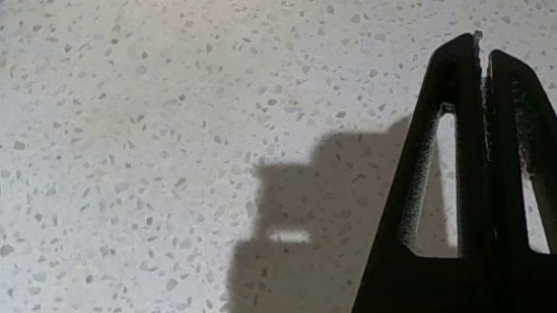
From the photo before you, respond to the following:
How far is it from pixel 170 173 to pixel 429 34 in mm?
126

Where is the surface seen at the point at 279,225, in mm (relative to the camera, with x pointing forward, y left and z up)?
(267, -2, -26)

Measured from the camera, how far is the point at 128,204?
0.917 feet

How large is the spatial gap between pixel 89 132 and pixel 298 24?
9.8 cm

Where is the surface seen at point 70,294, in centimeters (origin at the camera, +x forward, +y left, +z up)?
(27.1, 7.4, -5.0)

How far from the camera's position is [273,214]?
0.269 m

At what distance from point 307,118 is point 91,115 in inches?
3.52

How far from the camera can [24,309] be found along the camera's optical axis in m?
0.272

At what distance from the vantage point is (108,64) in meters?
0.304

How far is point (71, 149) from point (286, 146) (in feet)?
0.285

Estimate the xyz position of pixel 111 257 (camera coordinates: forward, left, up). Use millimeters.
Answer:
(273, 61, -37)

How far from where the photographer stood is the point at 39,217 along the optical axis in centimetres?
28.3

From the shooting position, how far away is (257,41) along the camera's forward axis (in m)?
0.300

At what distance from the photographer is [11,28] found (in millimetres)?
315

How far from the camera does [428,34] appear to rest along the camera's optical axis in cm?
29.1

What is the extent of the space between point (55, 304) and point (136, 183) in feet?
0.168

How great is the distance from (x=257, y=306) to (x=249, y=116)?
0.254 ft

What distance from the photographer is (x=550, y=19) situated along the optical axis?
0.932ft
